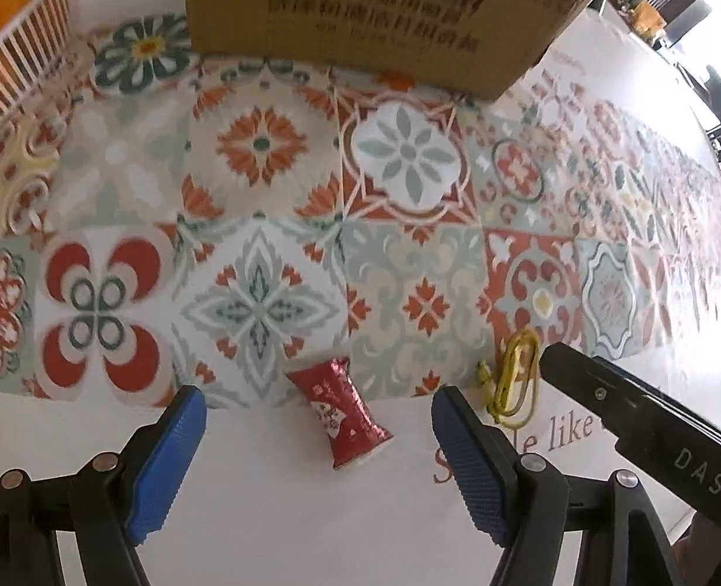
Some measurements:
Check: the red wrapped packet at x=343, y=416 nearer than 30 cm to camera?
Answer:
yep
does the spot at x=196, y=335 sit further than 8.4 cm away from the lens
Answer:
yep
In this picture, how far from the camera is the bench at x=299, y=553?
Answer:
16.1 cm
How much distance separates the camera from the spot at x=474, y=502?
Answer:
7.8 cm
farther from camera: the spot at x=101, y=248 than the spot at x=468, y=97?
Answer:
nope
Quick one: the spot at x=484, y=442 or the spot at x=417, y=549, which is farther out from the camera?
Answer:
the spot at x=417, y=549
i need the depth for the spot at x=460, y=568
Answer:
18.2 cm
